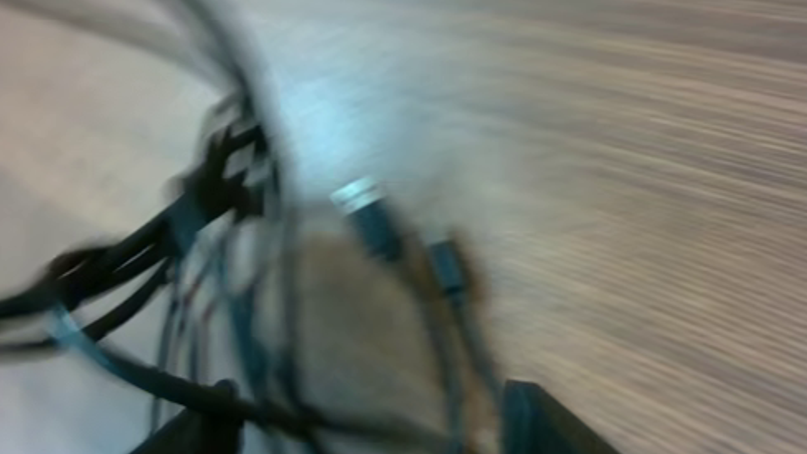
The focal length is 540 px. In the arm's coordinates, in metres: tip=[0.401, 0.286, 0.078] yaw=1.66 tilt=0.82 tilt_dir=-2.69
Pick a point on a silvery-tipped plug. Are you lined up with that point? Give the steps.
Silvery-tipped plug: at (360, 198)
Where the gripper would land if lowered straight down: (477, 399)
Offset right in the picture ≈ -0.043 m
Offset up in the picture ≈ 0.074 m
Picture right, in the arm's axes = (cos(yaw), sin(yaw)) = (cos(1.66), sin(1.66)) = (-0.089, 0.996)
Picture up, in the arm's axes = (-sin(yaw), cos(yaw)) = (-0.996, -0.089)
Move = offset right × picture right + offset up × picture up = -0.043 × (-0.089, 0.996) + 0.074 × (-0.996, -0.089) = (-0.070, -0.049) m
New position = tip + move = (0.401, 0.286) + (-0.070, -0.049) = (0.331, 0.237) m
Distance to move = √((-0.070)² + (-0.049)²) = 0.085 m
Lined up (within 0.02 m)? 0.085 ≥ 0.02, so no
